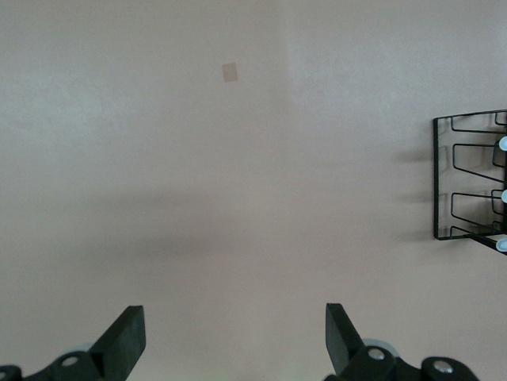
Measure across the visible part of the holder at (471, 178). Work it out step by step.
Actual size ≈ 22.7 cm
Opposite edges: (469, 113), (469, 237)
Size in pixels = 237 - 113 = 124 px
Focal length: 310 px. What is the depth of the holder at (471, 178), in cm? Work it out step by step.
Depth = focal length × actual size / size in pixels = 310 × 22.7 / 124 = 56.8 cm
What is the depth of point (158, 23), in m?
0.520
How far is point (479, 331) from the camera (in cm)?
61.4
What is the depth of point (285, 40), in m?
0.521
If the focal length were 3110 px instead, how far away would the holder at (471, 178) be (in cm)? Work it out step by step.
Depth = focal length × actual size / size in pixels = 3110 × 22.7 / 124 = 569.3 cm
